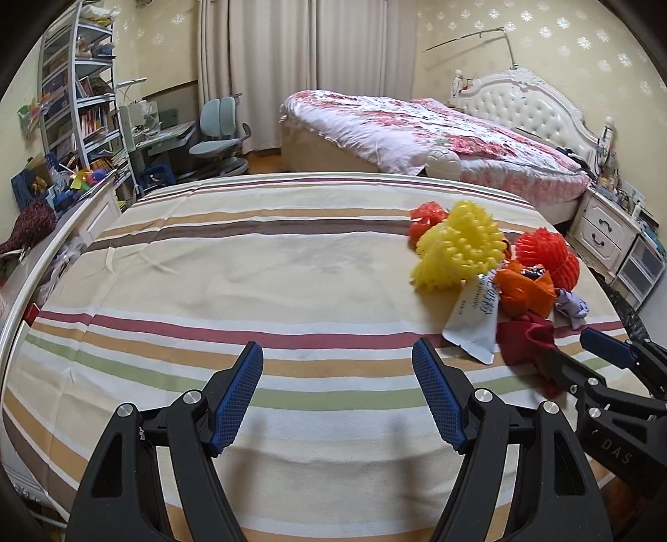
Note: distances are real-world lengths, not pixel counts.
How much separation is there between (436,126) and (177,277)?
0.995 meters

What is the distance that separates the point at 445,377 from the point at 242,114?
283.6cm

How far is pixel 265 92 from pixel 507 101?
2.413 meters

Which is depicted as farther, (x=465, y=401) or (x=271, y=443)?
(x=271, y=443)

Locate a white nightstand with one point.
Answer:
[605, 229]

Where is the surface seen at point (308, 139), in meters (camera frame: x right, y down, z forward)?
(-0.156, -0.780, 1.253)

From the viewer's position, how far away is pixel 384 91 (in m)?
2.406

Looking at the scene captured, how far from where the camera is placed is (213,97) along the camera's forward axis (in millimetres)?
1805

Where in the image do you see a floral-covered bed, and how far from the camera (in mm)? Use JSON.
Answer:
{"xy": [417, 134], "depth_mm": 667}

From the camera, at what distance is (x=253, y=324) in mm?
172

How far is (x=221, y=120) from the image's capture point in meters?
1.793

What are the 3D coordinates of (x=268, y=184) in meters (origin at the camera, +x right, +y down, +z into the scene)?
(-0.104, -0.147, 0.361)

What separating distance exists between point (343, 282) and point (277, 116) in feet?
8.992

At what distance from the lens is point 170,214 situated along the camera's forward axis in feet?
0.988

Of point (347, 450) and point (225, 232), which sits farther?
point (225, 232)

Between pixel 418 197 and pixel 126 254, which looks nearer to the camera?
pixel 126 254

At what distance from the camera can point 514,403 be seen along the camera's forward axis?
0.123 metres

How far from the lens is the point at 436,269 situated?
17.6 cm

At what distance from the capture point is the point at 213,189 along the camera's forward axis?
358 millimetres
